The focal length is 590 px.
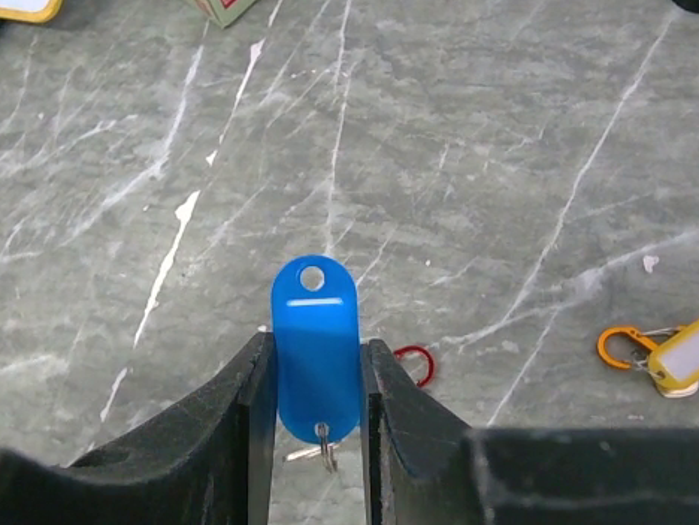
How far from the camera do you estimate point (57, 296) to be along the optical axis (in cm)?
34.6

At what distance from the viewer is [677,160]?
32.6 cm

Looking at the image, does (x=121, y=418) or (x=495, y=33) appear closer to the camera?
(x=121, y=418)

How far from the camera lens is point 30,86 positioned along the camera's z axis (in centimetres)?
41.0

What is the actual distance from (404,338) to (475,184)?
0.324ft

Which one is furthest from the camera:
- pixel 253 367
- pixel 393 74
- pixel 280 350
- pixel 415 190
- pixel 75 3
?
pixel 75 3

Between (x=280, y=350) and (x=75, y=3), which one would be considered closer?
(x=280, y=350)

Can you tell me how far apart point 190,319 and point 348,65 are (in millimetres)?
188

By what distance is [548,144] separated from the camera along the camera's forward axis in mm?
340

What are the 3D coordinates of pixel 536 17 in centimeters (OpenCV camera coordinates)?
(11.8, -15.4, 37.4)

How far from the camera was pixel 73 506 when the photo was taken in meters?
0.042

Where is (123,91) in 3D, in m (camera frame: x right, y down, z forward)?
(-0.153, -0.115, 0.396)

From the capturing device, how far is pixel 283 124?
0.369 m

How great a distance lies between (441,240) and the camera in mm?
327

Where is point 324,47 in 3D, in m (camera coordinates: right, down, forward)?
(-0.016, -0.141, 0.387)

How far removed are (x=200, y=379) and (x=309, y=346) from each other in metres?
0.187

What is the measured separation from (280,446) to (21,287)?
0.189 meters

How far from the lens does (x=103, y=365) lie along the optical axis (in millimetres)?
326

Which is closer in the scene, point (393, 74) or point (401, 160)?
point (401, 160)

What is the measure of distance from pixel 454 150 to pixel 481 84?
0.159 feet

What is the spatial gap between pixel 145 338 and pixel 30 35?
10.22 inches

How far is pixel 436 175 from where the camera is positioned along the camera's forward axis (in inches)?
13.48

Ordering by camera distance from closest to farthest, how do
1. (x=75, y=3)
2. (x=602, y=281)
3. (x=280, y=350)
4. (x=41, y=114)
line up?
(x=280, y=350) < (x=602, y=281) < (x=41, y=114) < (x=75, y=3)
